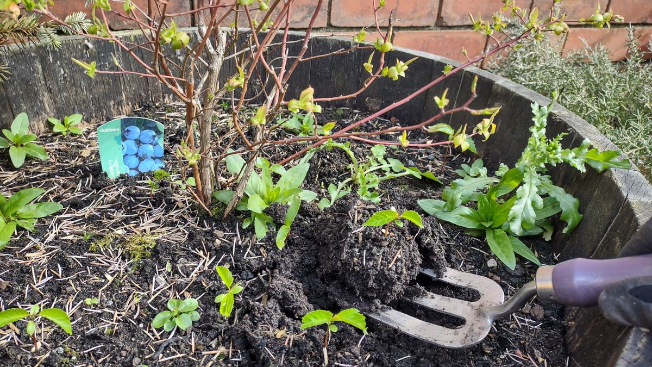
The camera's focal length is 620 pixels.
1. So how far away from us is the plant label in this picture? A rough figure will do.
Roughly 74 centimeters.
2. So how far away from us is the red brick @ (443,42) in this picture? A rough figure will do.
Roughly 116 centimeters.
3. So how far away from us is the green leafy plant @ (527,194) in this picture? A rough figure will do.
Roughly 68 centimeters.
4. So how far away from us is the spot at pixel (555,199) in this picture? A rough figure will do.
Roughly 70 centimeters.
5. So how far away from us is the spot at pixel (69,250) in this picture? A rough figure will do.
Roughly 65 centimeters.
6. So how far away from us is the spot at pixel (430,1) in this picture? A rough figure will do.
Roughly 110 centimeters.
